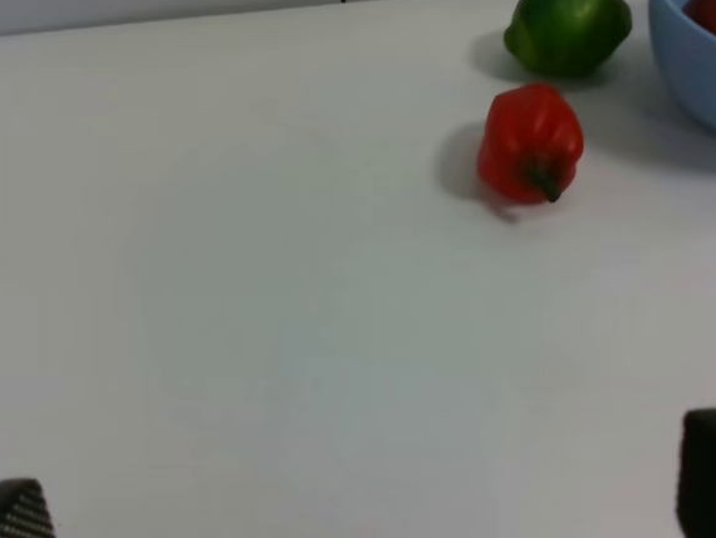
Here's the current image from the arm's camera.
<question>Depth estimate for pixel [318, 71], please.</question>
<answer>The depth is 52.0 centimetres.</answer>
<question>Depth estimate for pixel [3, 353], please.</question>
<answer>The depth is 37.0 centimetres.</answer>
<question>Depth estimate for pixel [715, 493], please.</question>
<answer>The depth is 10.4 centimetres.</answer>
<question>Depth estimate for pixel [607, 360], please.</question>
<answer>The depth is 35.2 centimetres.</answer>
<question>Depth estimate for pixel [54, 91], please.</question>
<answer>The depth is 51.7 centimetres.</answer>
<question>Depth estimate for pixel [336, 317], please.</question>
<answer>The depth is 37.5 centimetres.</answer>
